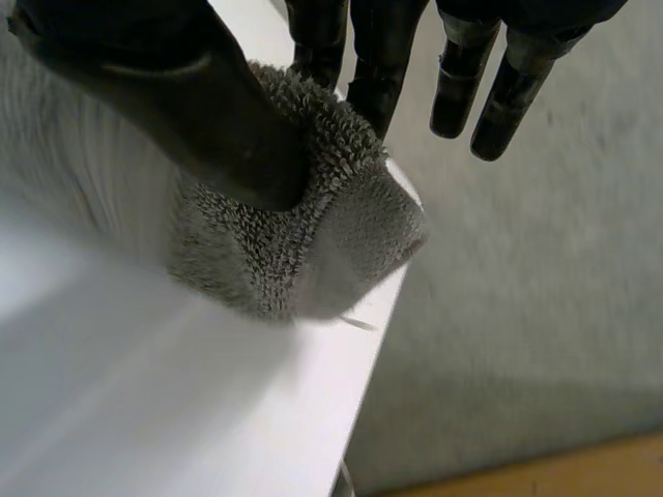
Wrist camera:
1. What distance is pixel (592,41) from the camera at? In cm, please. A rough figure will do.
50
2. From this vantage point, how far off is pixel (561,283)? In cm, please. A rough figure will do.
63
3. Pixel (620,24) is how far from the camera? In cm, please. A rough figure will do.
49
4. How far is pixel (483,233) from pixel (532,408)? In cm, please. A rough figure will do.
36
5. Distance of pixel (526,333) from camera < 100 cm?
yes
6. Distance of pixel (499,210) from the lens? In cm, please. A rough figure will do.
62
